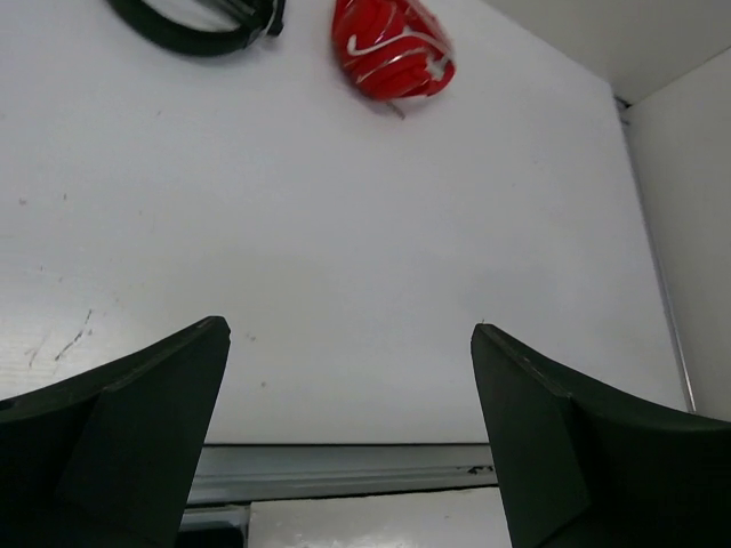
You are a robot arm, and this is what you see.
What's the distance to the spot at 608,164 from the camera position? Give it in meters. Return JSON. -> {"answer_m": 0.81}
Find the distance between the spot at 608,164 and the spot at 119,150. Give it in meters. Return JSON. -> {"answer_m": 0.79}
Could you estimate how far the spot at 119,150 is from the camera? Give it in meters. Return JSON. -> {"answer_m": 0.36}
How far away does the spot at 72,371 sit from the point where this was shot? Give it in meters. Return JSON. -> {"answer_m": 0.30}
